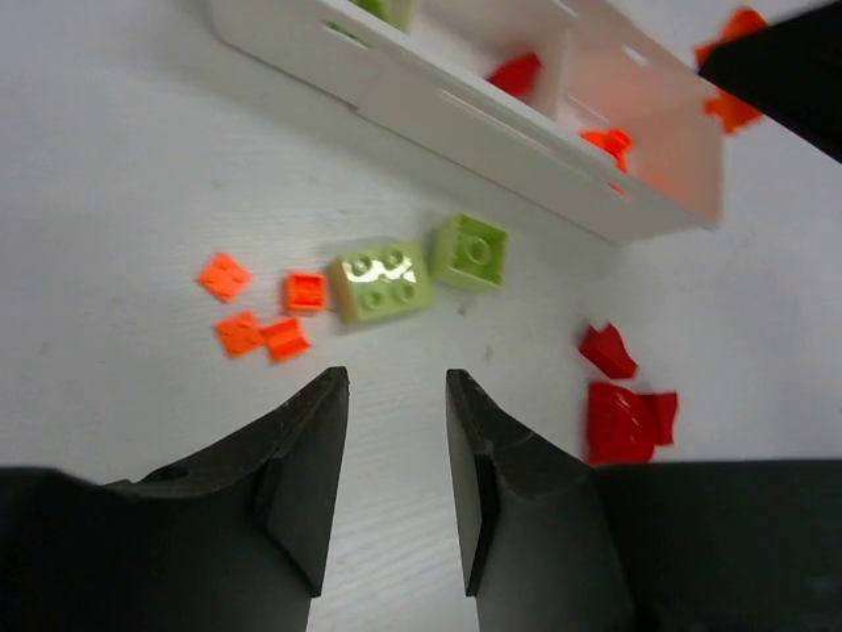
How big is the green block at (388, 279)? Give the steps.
Physical size ≈ 4.5 cm
Opposite edges: (334, 293), (426, 270)
Size in the image = √((426 − 334)² + (293 − 270)²) = 95 px
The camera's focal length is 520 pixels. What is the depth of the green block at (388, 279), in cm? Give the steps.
Depth = focal length × physical size ÷ size in the image = 520 × 4.5 ÷ 95 = 24.6 cm
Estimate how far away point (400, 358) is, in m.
0.25
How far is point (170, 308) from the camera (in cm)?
20.7
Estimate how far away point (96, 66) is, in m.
0.21
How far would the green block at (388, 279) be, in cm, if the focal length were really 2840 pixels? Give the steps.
Depth = focal length × physical size ÷ size in the image = 2840 × 4.5 ÷ 95 = 134.5 cm
